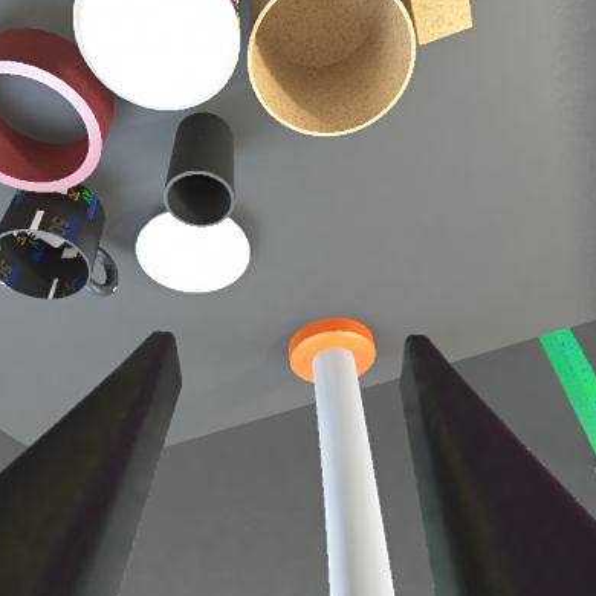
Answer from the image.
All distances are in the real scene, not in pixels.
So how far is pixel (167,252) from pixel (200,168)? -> 15.7 cm
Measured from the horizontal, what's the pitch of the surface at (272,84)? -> 89°
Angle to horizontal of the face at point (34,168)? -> 90°
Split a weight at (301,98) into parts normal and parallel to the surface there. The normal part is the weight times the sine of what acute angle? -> 1°
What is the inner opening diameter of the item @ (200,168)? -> 4.0 cm
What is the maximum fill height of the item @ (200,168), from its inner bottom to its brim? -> 7.4 cm
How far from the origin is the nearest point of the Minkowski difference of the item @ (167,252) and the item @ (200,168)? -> 3.2 cm
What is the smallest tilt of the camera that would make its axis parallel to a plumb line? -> 47°
